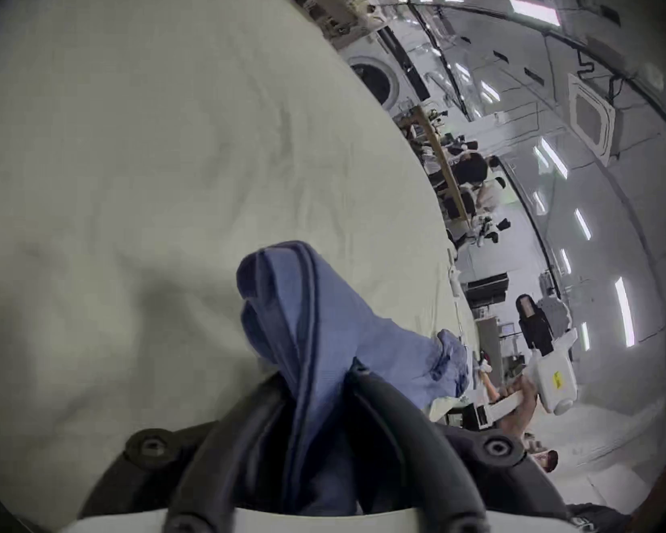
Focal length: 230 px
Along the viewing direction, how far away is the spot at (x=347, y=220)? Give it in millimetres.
That's 287 millimetres.
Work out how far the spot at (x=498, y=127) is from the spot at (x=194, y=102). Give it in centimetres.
Straight line: 755.1 centimetres.
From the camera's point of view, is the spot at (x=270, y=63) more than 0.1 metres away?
yes
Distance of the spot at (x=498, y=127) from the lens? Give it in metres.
It's roughly 4.577 metres from the lens.
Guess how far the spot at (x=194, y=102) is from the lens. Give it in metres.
About 0.127 metres from the camera.
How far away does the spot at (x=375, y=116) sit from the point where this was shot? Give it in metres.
Depth: 0.629 metres.
